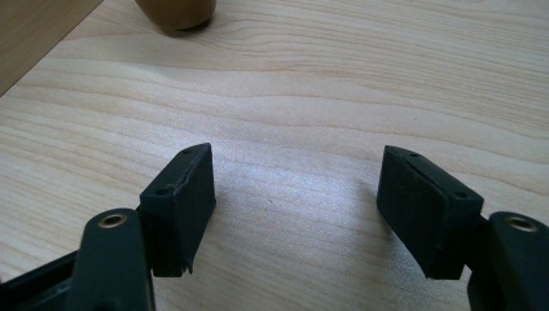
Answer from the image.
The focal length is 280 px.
Looking at this photo, what's the depth of the spot at pixel <163, 222>? I need it in inches. Answer in a sentence. Answer: I'd estimate 2.5 inches.
If you measured from the camera, would the spot at pixel <263, 125> or the spot at pixel <429, 169> be closer? Tell me briefly. Answer: Closer: the spot at pixel <429, 169>
Find the distance between the spot at pixel <178, 288> and the camera. I need it in inches. Tell me briefly. Answer: Maybe 3.6 inches.
